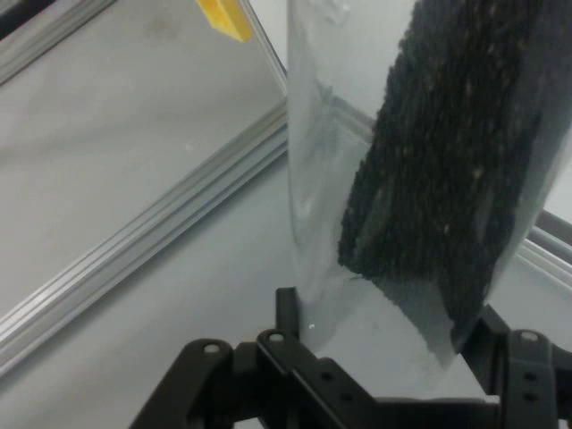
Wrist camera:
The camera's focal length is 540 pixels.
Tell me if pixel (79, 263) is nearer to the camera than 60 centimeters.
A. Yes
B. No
B
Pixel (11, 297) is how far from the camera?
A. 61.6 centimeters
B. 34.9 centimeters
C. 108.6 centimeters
C
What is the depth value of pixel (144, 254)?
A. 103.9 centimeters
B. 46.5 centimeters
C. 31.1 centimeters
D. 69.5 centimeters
A
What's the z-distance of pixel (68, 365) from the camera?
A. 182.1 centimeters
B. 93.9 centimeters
B
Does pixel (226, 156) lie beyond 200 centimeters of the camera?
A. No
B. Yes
A
